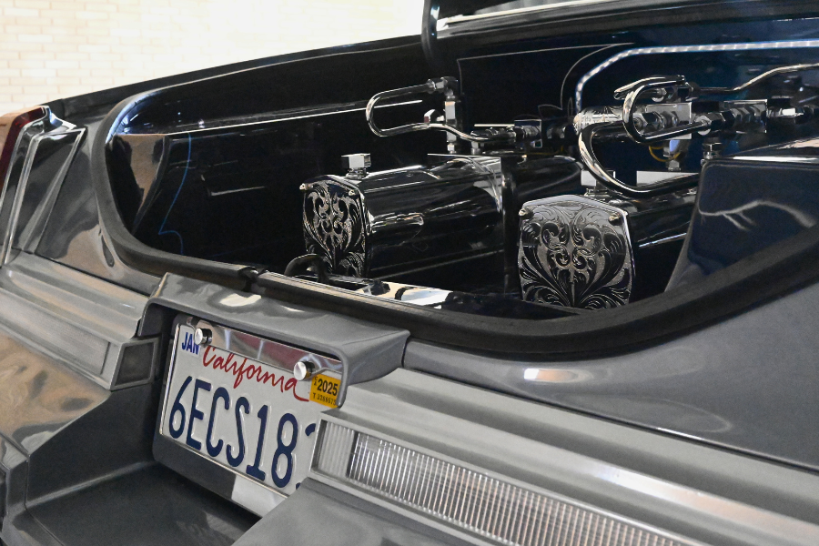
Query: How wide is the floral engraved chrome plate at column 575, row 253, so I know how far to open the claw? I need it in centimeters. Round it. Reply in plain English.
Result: 15 cm
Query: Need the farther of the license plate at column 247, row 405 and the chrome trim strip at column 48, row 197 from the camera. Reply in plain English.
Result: The farther one is the chrome trim strip.
